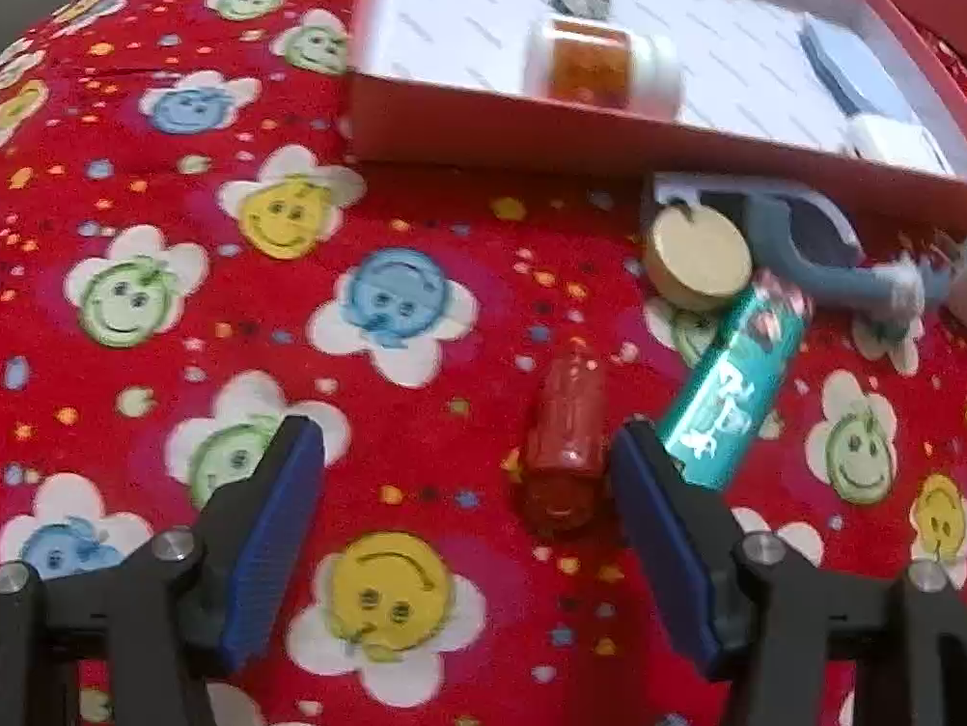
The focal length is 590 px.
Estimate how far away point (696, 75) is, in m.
0.22
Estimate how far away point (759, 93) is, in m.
0.22
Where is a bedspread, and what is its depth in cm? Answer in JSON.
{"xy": [120, 159], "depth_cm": 16.6}
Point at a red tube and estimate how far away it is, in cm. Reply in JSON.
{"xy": [564, 449], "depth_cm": 11.7}
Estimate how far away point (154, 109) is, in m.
0.18
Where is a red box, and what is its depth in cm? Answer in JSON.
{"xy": [583, 121], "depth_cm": 15.4}
